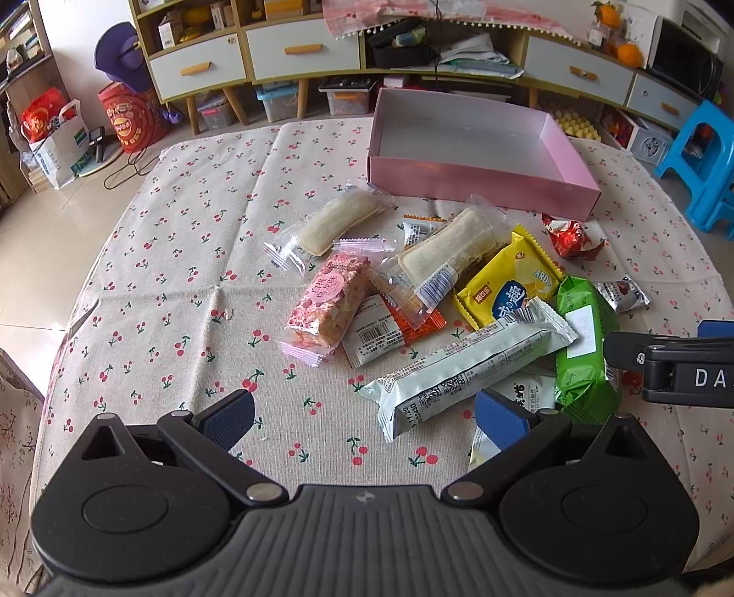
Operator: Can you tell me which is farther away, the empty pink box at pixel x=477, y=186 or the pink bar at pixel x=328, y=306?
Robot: The empty pink box is deeper.
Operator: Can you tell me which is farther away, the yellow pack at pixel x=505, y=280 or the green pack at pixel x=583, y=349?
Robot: The yellow pack is deeper.
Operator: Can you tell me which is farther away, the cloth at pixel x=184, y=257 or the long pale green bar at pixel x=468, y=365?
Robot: The cloth is deeper.
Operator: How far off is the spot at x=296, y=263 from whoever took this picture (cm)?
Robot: Somewhere near 28.6 cm.
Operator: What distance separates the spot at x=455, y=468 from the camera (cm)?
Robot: Its depth is about 19.2 cm.
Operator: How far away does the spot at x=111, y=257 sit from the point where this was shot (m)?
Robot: Roughly 0.314 m.
